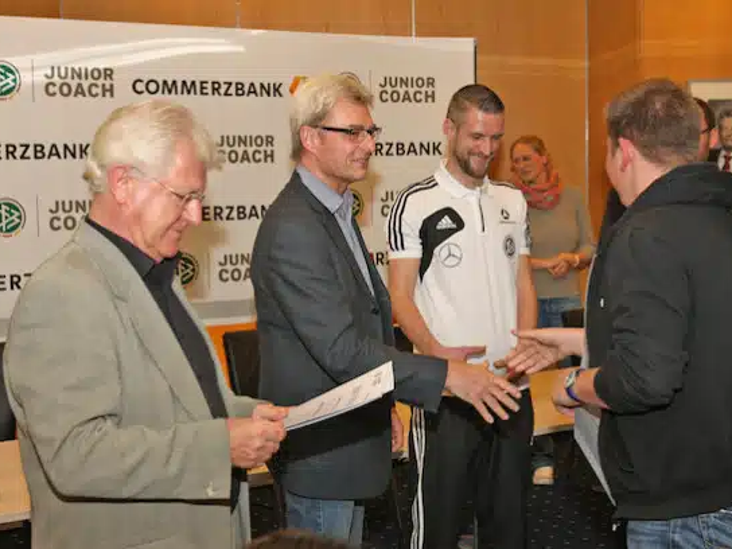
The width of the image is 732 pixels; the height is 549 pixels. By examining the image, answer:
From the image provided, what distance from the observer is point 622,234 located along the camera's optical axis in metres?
2.14

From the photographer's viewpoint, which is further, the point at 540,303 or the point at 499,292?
the point at 540,303

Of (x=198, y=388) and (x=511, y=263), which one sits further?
(x=511, y=263)

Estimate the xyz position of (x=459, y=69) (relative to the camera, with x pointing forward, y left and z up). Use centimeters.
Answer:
(539, -51, 113)

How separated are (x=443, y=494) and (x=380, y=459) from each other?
0.75 m

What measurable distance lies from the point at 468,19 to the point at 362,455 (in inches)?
176

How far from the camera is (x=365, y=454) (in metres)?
2.63

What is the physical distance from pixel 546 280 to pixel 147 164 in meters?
4.04

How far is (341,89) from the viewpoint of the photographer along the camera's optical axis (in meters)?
2.72

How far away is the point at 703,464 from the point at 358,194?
3259mm

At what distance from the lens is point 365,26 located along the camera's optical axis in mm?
6138

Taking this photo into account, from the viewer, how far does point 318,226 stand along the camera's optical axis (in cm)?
256

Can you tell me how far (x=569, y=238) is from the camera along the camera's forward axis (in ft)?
18.3

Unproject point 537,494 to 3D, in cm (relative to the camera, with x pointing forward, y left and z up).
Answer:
(504, -88, -113)

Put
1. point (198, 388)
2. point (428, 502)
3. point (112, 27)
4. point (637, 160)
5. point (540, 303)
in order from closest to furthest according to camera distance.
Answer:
point (198, 388)
point (637, 160)
point (428, 502)
point (112, 27)
point (540, 303)

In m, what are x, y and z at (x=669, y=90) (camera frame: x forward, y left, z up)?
(2.21, -0.69, 0.41)

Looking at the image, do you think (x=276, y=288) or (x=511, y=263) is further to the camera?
(x=511, y=263)

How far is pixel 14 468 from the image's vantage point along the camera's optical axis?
123 inches

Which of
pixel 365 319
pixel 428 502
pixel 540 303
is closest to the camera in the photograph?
pixel 365 319

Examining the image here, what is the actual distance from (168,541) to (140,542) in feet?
0.18

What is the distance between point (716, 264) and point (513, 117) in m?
4.71

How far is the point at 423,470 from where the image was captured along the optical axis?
3368 mm

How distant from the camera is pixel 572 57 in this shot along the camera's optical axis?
686cm
